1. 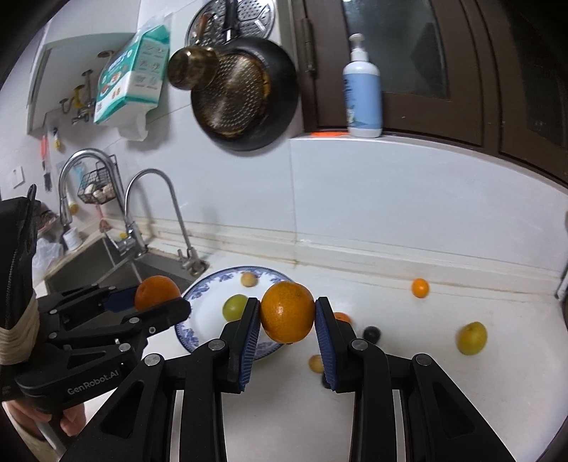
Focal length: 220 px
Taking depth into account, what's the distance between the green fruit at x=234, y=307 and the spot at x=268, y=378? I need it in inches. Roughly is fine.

about 4 inches

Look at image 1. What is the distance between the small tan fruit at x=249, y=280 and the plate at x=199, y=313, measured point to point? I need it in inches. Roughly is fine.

about 4 inches

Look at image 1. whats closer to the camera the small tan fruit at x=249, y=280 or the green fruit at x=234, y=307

the green fruit

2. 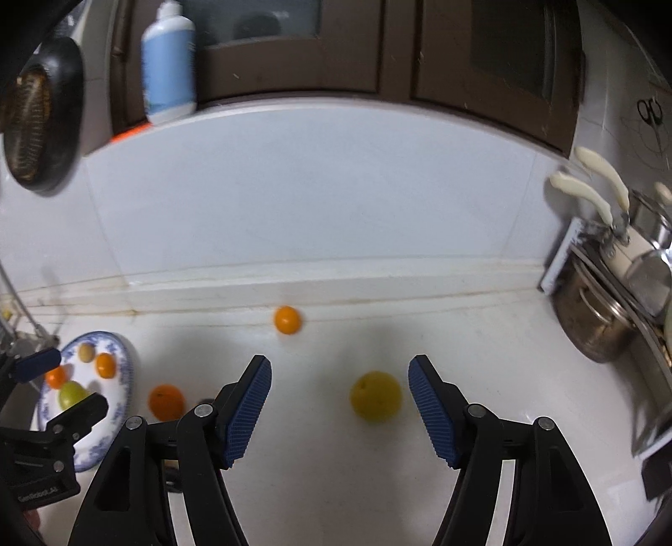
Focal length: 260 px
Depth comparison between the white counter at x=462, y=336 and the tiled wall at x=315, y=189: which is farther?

the white counter

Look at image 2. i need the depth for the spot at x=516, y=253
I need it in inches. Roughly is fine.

about 14 inches

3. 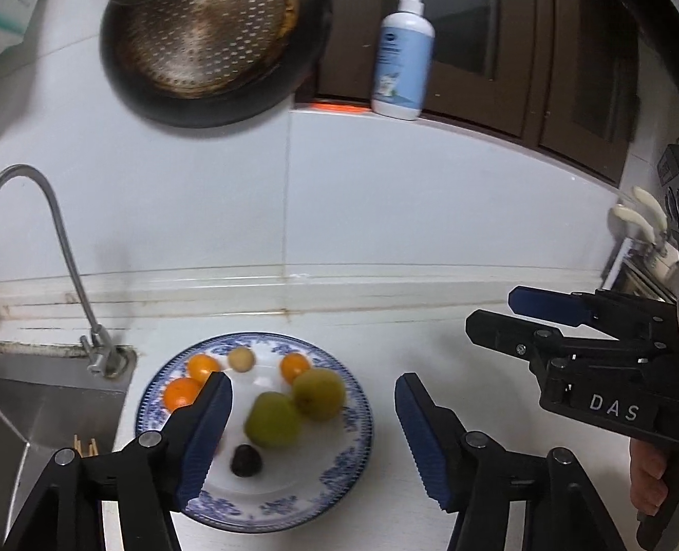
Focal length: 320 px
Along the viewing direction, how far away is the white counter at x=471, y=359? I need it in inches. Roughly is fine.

about 14 inches

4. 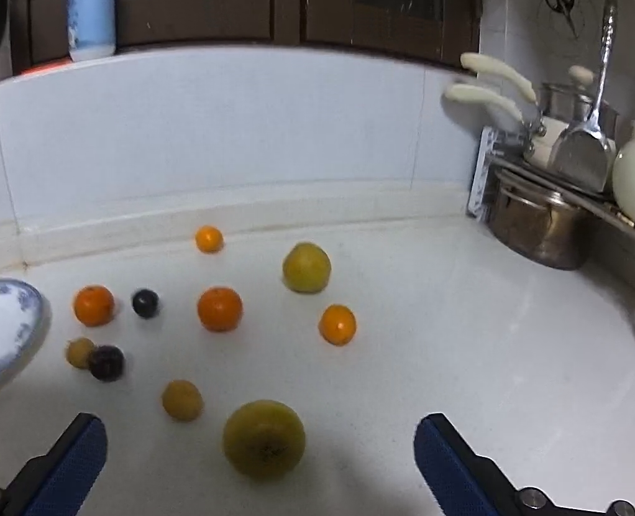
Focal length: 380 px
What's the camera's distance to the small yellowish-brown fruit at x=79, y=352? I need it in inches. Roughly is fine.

about 10 inches

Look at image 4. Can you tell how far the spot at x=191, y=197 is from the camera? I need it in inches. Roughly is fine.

about 19 inches

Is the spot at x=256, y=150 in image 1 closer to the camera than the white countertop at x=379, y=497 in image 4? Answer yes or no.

no

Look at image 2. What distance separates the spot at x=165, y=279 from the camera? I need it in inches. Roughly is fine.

about 12 inches

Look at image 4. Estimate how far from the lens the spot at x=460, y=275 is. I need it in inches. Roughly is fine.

about 18 inches

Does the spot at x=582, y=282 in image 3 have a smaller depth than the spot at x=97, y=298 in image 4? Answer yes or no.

no

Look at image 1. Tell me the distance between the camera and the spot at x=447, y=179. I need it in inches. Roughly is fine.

about 11 inches

